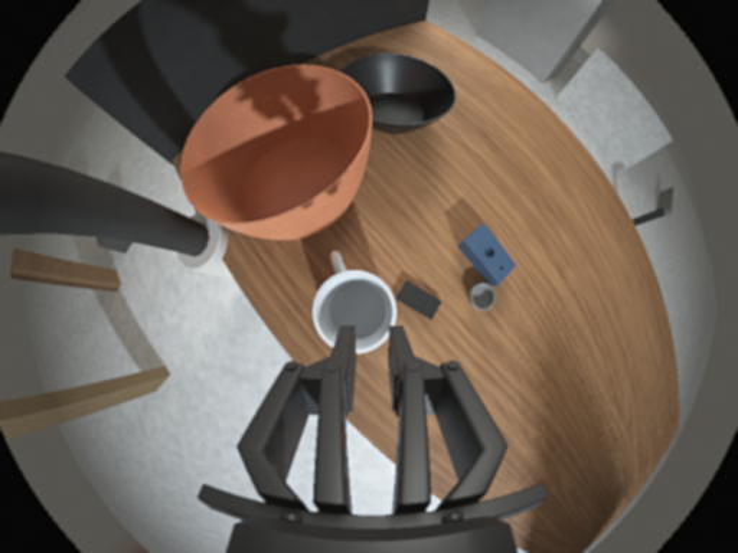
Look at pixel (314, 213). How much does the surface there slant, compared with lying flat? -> 86°
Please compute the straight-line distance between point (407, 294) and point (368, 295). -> 1.9 inches
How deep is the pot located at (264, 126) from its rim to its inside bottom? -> 4.9 inches
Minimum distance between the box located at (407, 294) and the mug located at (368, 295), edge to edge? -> 0.4 inches
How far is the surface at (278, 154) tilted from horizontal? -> 1°
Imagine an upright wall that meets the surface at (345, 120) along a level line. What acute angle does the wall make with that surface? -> 10°
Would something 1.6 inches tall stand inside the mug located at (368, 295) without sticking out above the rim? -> Yes
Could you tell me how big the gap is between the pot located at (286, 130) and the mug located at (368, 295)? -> 1.2 inches
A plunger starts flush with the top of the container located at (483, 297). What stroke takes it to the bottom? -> 0.5 inches
